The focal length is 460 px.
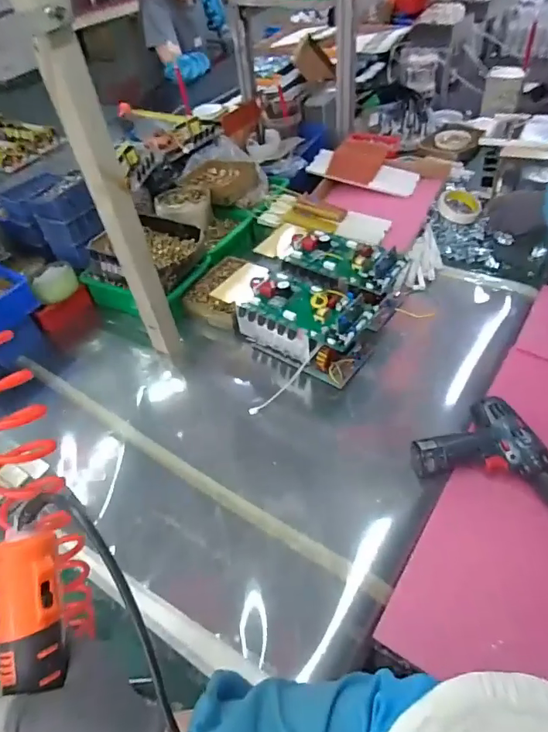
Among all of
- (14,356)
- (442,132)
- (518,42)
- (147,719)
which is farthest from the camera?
(518,42)

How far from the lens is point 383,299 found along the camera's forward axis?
967 millimetres

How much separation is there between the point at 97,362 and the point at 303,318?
0.565m

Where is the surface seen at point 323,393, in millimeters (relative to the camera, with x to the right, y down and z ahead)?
(94, 51, 857)

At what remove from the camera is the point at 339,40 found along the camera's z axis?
1.274m

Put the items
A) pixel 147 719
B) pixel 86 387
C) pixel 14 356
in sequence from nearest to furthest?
1. pixel 147 719
2. pixel 14 356
3. pixel 86 387

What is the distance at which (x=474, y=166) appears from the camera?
1.322 m

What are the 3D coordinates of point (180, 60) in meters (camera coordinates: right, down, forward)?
(-0.404, -1.326, 2.065)

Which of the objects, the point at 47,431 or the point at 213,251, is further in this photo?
the point at 213,251

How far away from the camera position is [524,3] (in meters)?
2.036

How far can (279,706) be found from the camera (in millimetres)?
333

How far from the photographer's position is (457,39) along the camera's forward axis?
1.678m

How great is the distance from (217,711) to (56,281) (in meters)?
0.895

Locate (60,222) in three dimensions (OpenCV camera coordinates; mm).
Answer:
(-449, -301, 992)

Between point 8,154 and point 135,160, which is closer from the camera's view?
point 135,160

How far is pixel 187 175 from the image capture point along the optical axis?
126.3 cm

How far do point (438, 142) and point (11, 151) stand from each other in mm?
1510

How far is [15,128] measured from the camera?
182.9cm

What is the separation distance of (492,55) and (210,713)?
2.557 m

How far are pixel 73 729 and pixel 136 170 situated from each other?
3.888 ft

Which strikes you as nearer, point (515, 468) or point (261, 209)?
point (515, 468)

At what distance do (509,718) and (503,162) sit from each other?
1.251 m

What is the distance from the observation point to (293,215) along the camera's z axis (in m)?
1.119
